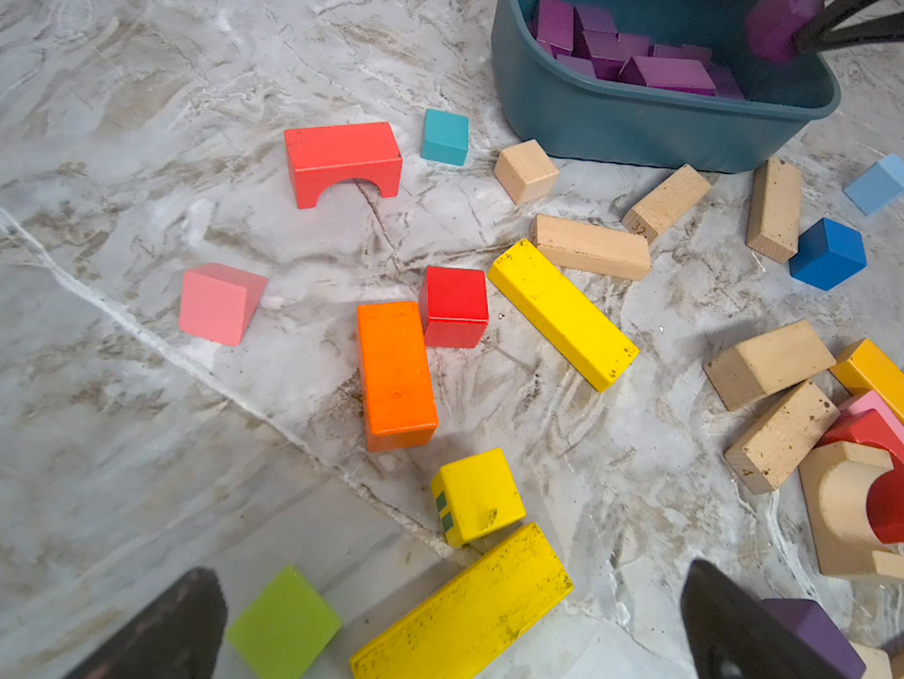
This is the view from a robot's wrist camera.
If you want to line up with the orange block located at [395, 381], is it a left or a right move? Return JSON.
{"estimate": "left"}
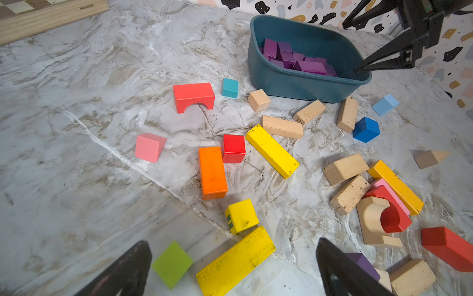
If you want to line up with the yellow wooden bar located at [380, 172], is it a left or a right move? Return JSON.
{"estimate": "right"}
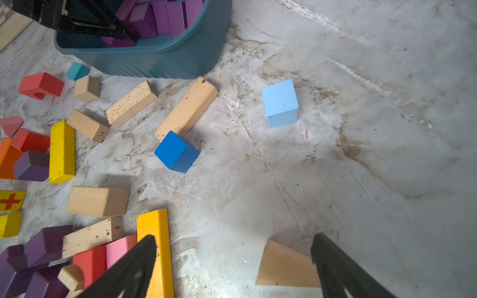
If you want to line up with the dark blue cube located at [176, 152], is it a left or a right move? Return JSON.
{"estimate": "left"}
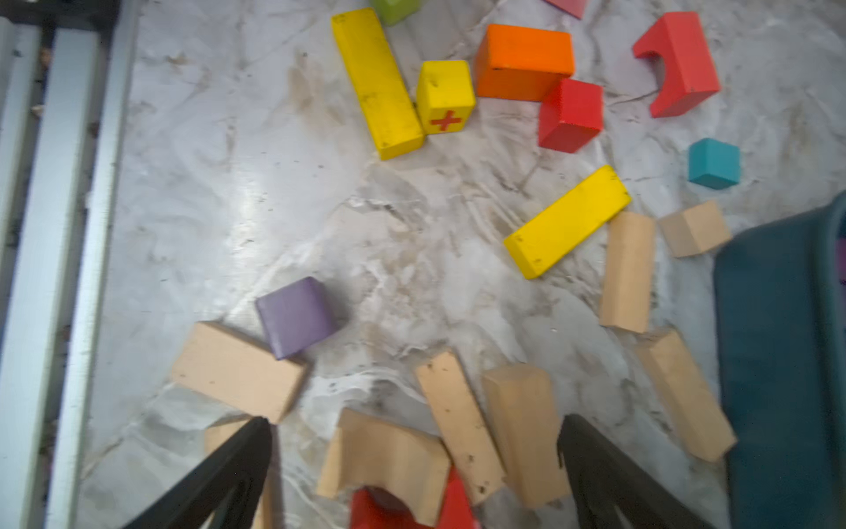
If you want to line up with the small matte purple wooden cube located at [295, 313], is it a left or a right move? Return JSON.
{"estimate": "left"}
